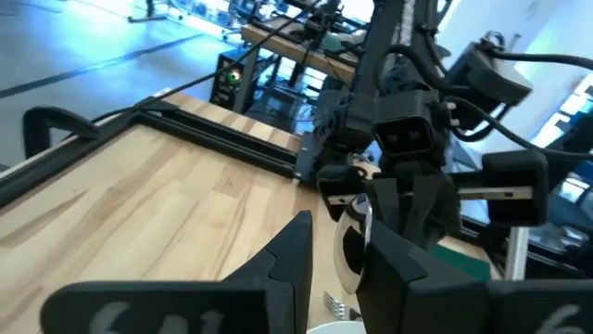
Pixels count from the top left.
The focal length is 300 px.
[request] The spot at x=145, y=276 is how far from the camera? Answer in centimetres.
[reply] 32.1
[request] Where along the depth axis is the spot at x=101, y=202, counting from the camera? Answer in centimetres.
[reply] 37.8
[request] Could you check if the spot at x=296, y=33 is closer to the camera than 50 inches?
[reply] No.
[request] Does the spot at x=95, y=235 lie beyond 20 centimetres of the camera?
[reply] Yes.
